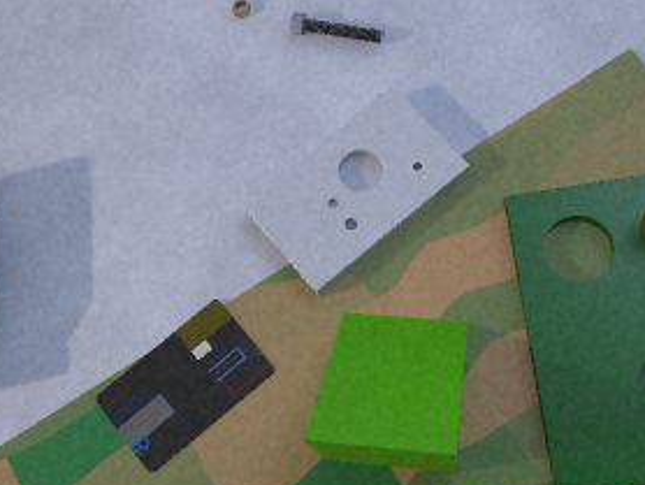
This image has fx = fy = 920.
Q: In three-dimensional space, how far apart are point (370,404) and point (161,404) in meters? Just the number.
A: 0.130
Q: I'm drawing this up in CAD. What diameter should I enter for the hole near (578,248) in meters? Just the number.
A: 0.036
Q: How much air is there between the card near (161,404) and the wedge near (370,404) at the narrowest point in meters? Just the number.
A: 0.033
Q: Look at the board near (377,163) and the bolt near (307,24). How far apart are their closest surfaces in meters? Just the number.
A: 0.032
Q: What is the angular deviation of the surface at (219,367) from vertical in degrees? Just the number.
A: 90
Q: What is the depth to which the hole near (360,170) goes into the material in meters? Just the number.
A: 0.007
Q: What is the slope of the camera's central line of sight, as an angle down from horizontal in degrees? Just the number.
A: 69
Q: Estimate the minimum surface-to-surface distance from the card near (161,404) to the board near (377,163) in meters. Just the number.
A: 0.043
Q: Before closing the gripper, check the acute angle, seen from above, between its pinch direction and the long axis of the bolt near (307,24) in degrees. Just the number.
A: 14
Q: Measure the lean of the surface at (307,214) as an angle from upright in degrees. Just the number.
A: 90
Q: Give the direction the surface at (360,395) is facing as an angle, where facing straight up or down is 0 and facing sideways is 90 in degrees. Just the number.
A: 45
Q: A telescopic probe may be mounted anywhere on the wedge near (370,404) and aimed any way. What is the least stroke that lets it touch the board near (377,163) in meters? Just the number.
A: 0.015
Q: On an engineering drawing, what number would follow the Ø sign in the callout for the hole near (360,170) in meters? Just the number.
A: 0.024
